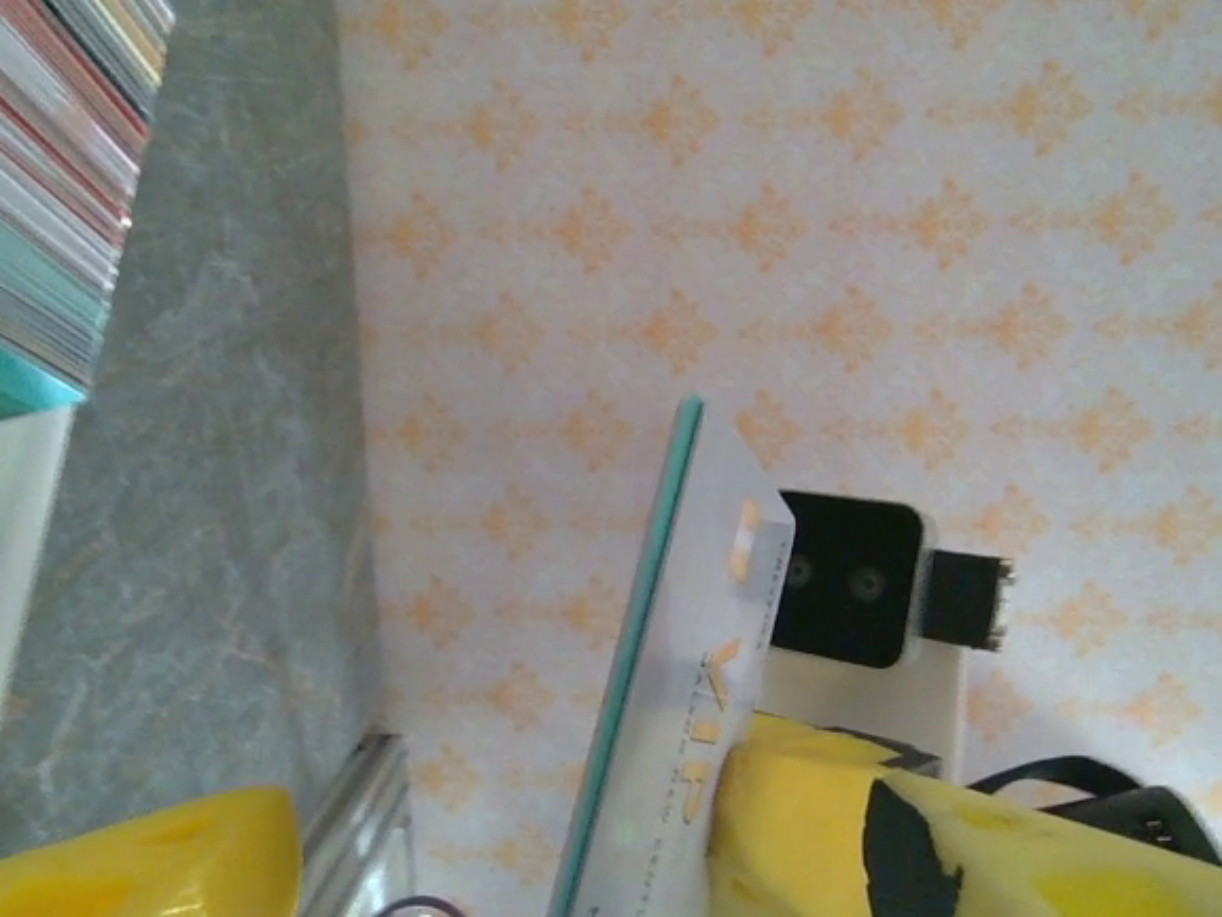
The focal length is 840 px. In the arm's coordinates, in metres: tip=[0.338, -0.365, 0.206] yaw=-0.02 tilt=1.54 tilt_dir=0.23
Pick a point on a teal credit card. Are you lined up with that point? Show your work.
Teal credit card: pixel (626, 901)
Spot straight below the gripper: (588, 820)
Gap right in the picture: about 0.003 m
Gap up in the picture: about -0.013 m
Picture right, in the arm's axes = (cos(yaw), sin(yaw)) = (cos(-0.02), sin(-0.02)) = (1.000, -0.020)
Picture up, in the arm's axes = (-sin(yaw), cos(yaw)) = (0.020, 1.000)
Move = gap right * picture right + gap up * picture up = 0.003 * (1.000, -0.020) + (-0.013) * (0.020, 1.000) = (0.003, -0.013) m
Target = tip + move = (0.338, -0.365) + (0.003, -0.013) = (0.341, -0.378) m
Length of the move = sqrt(0.003^2 + (-0.013)^2) = 0.013 m
Lined up (within 0.02 m)? 0.013 < 0.02, so yes
